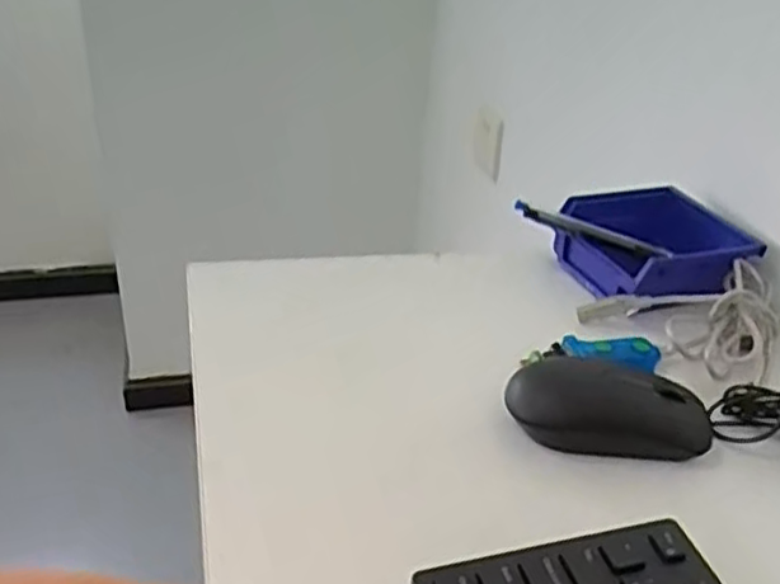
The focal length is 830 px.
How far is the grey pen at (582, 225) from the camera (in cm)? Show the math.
Edge pixels: (513, 207), (668, 256)
True size across the view ≈ 11.8 cm
Size in pixels = √((668 − 513)² + (256 − 207)²) = 163 px
Distance from the camera = focal length × true size / size in pixels = 830 × 11.8 / 163 = 60.1 cm
